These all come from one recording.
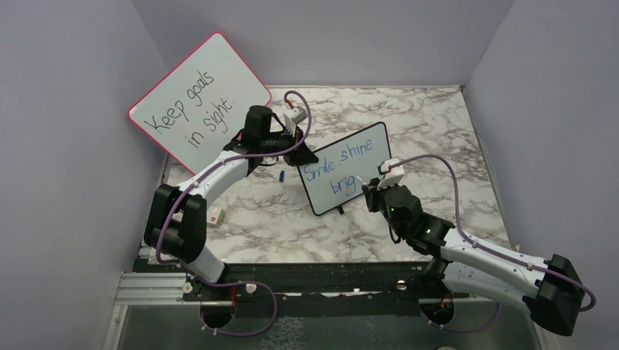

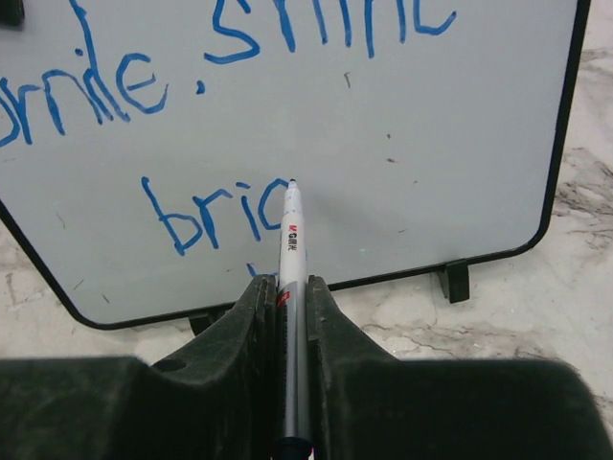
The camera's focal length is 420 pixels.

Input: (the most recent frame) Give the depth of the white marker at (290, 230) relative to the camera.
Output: I'd say 16.3 centimetres.
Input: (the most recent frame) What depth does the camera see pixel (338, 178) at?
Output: The depth is 21.8 centimetres.
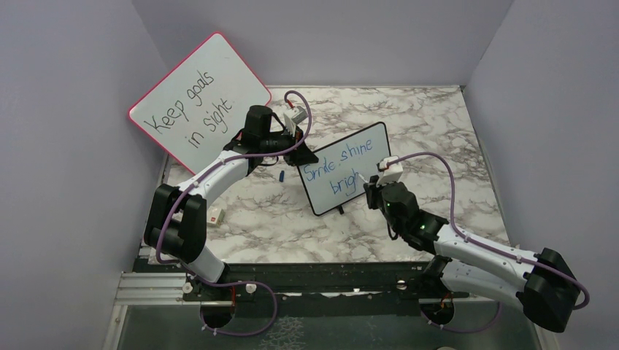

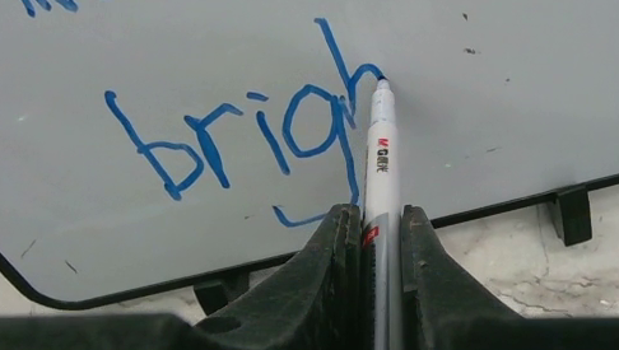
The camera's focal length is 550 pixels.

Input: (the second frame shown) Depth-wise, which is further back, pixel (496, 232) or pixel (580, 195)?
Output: Pixel (580, 195) sits farther back.
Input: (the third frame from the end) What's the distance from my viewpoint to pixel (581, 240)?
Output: Roughly 28.4 centimetres.
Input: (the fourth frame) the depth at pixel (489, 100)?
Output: It's 20.0 centimetres away.
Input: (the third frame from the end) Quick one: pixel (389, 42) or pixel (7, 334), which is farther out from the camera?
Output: I'd go with pixel (7, 334).
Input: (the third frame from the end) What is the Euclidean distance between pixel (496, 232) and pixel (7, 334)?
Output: I'd say 33.9 centimetres.
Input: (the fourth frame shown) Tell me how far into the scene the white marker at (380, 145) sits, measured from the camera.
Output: That's 16.1 centimetres.
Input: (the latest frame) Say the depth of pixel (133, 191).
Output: I'd say 22.9 centimetres.
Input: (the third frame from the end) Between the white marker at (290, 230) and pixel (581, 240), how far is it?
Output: The distance is about 23.1 centimetres.
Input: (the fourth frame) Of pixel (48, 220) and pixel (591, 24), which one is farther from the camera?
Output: Pixel (48, 220) is further away.
